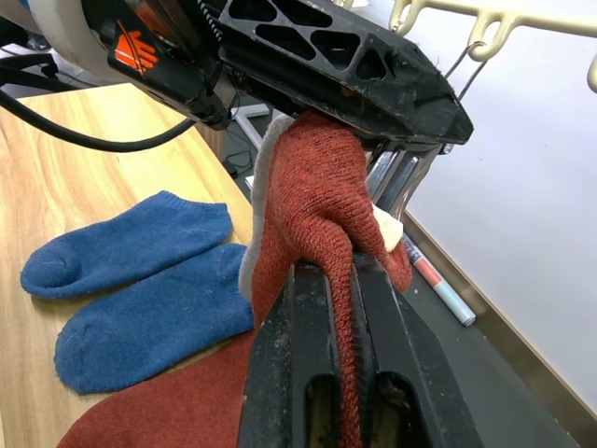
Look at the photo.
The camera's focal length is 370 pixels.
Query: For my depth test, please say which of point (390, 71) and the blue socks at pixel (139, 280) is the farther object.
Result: The blue socks at pixel (139, 280) is deeper.
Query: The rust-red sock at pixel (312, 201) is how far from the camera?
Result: It's roughly 86 mm from the lens.
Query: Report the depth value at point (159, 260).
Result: 321 mm, roughly.
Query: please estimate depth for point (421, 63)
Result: 97 mm from the camera.
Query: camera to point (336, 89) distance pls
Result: Around 96 mm.
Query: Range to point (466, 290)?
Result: About 1157 mm.
